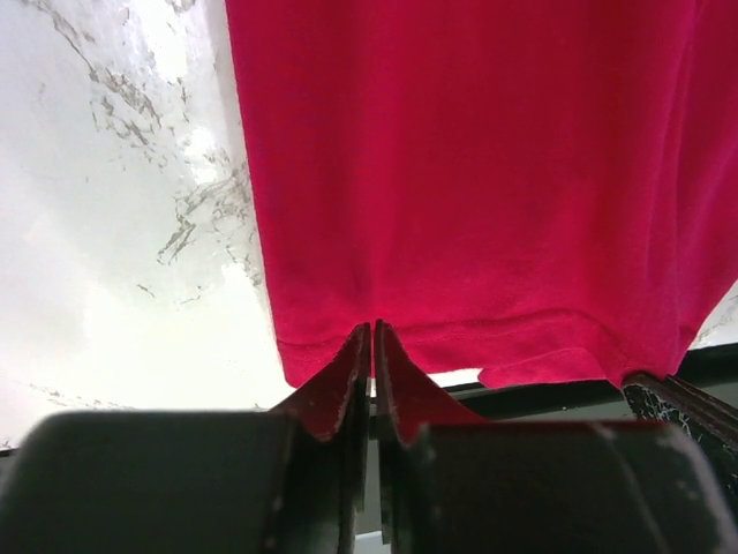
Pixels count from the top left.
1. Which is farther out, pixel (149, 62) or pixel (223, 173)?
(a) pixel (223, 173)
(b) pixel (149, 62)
a
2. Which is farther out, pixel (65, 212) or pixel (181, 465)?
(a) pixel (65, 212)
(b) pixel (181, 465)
a
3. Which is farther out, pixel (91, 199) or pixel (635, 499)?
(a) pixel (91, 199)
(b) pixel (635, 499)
a
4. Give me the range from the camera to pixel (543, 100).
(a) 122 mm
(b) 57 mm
a
